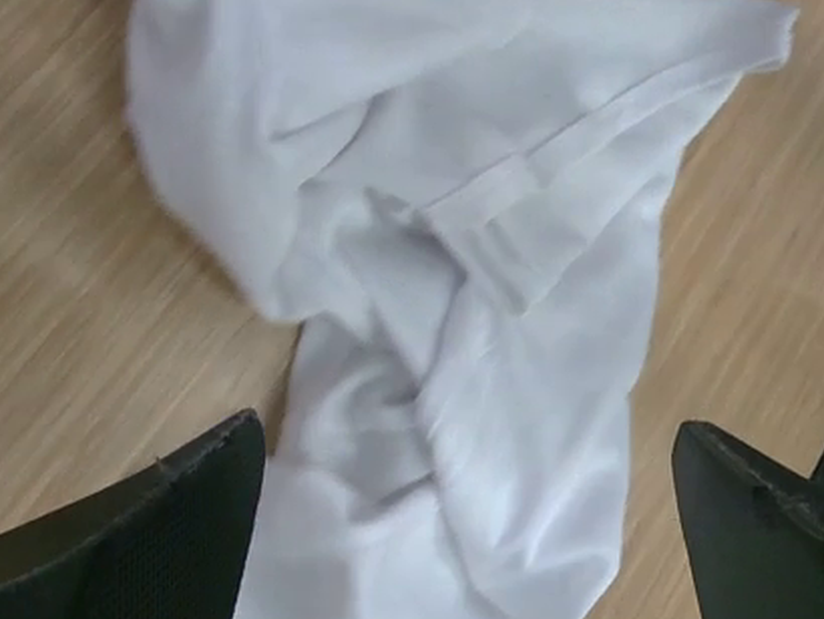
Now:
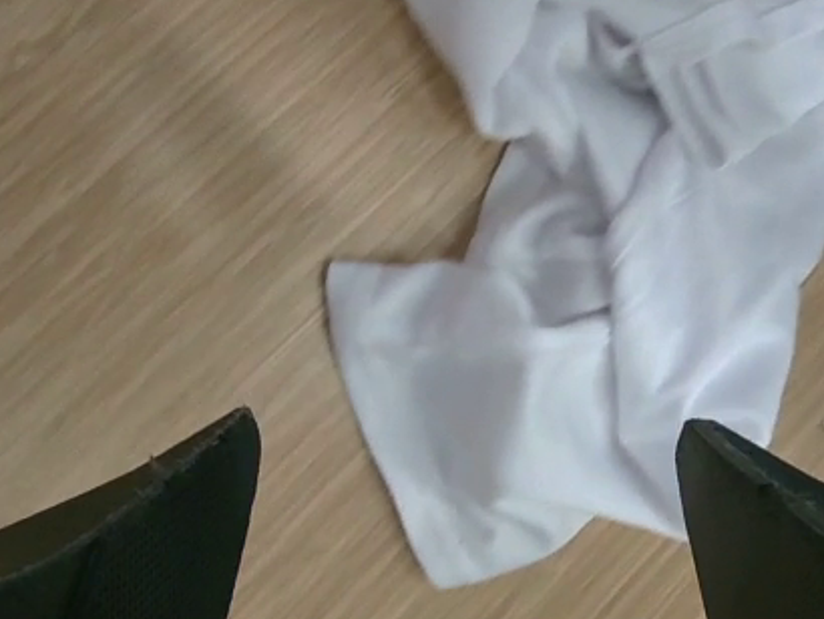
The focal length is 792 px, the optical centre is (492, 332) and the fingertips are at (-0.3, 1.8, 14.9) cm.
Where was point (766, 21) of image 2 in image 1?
[552, 147]
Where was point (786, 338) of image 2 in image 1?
[621, 458]
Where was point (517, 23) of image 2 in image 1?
[280, 216]
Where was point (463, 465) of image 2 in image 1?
out of view
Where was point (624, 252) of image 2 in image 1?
[438, 418]
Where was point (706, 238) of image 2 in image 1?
[522, 382]
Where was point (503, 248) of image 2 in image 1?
[316, 427]
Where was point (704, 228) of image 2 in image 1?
[518, 372]
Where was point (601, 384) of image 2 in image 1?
[443, 542]
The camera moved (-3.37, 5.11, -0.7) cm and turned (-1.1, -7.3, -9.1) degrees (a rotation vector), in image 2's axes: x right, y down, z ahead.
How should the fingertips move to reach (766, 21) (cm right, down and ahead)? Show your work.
Match in image 1: (552, 147)
Lens distortion: small
Corrected for the turn = (552, 147) rotated by (1.1, 7.3, 9.1) degrees = (686, 147)
Disparity in y = 147 - 21 = 126 px
Pixels from centre = 147 - 332 = -185 px
Depth = (focal length * move down - pixels from centre * move ahead) / disparity = (792 * 5.11 - (-185) * (-0.7)) / 126 = (4047.12 - 129.5) / 126 = 3917.62 / 126 = 31.1 cm
Right of the camera: about 10.9 cm
Down from the camera: about -12.3 cm
Offset = (right, down, depth) - fingertips = (10.9, -12.3, 31.1) - (-0.3, 1.8, 14.9) = (11.2, -14.1, 16.2) cm
Between the fingers? no
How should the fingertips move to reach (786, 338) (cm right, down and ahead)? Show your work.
Match in image 1: (621, 458)
Lens distortion: small
Corrected for the turn = (621, 458) rotated by (1.1, 7.3, 9.1) degrees = (705, 473)
Disparity in y = 473 - 338 = 135 px
Pixels from centre = 473 - 332 = 141 px
Depth = (focal length * move down - pixels from centre * move ahead) / disparity = (792 * 5.11 - 141 * (-0.7)) / 135 = (4047.12 - (-98.7)) / 135 = 4145.82 / 135 = 30.7 cm
Right of the camera = (x - centre x) * depth / focal length = (786 - 492) * 30.7 / 792 = 11.4 cm
Down from the camera = (y - centre y) * depth / focal length = (338 - 332) * 30.7 / 792 = 0.2 cm
Offset = (right, down, depth) - fingertips = (11.4, 0.2, 30.7) - (-0.3, 1.8, 14.9) = (11.7, -1.6, 15.8) cm
Between the fingers? no
